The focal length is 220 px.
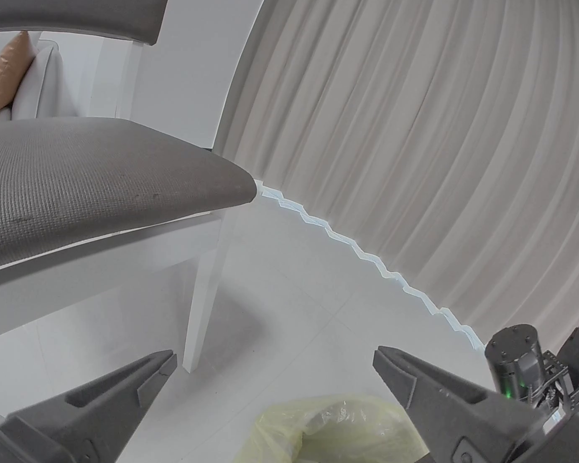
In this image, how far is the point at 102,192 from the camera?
102 mm

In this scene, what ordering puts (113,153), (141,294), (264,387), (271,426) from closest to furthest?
(113,153) → (271,426) → (264,387) → (141,294)

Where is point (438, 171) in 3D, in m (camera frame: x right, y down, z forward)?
(0.827, -0.336, 1.064)

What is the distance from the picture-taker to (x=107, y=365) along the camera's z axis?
1.022 ft

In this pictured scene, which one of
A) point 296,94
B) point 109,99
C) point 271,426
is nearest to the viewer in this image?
point 271,426

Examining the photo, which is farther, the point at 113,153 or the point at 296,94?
the point at 296,94

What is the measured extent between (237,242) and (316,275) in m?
0.38

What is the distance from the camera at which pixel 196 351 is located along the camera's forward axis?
359 millimetres

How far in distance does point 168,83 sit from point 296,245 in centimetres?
153.4

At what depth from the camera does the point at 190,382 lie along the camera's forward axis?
37.5 cm

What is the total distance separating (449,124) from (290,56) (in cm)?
120.6

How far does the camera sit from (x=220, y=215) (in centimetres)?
23.6

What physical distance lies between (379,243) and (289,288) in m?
0.78

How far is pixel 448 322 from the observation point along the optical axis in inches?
42.43

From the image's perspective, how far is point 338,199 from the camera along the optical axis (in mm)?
1445

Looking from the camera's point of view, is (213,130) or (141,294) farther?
(213,130)

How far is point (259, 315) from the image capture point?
0.63m

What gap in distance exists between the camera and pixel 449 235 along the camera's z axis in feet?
3.40

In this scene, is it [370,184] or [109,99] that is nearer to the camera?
[109,99]

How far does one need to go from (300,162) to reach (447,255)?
1109 millimetres

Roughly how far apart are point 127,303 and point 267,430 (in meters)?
0.50

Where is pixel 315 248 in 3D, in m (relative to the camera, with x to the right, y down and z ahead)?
(0.146, 0.090, 1.194)

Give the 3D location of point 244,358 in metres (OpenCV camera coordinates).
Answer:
(-0.109, 0.320, 0.485)
